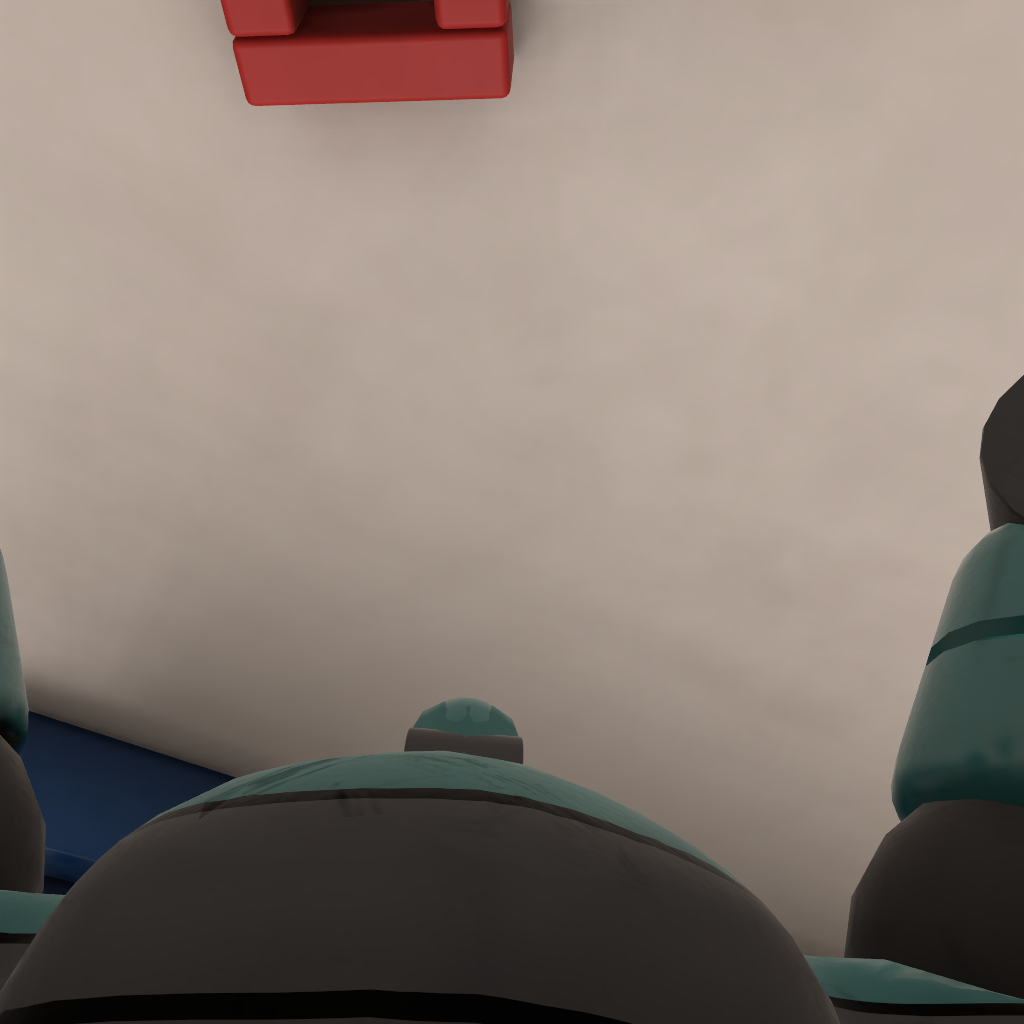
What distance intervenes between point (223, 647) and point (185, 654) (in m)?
0.020

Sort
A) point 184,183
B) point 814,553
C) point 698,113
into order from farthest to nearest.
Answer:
1. point 814,553
2. point 184,183
3. point 698,113

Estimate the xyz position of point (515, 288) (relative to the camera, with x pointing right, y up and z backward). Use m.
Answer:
(0.001, 0.064, -0.268)

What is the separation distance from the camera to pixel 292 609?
0.388 meters

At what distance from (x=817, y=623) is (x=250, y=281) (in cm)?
25.1

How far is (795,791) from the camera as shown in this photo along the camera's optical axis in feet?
1.588

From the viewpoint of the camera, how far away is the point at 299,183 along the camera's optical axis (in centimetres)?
24.7

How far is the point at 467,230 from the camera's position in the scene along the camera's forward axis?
25.5cm

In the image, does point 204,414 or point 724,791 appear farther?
point 724,791

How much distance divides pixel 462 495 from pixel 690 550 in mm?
87

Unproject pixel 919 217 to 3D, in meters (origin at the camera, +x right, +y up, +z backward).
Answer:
(0.107, 0.077, -0.246)

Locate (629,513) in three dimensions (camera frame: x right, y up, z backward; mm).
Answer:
(42, -1, -335)

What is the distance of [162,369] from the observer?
0.972 ft

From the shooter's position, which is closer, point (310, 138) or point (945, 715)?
point (945, 715)

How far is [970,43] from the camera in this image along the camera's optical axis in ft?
0.702

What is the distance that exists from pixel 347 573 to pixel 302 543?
23 mm

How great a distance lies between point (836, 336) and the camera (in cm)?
27.5

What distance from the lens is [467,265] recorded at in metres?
0.263

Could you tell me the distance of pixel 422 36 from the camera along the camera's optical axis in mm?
200

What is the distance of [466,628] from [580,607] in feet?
0.163

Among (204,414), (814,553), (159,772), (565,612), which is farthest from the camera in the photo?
(159,772)

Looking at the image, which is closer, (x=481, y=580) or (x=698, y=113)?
(x=698, y=113)

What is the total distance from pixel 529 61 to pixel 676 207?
0.176 ft
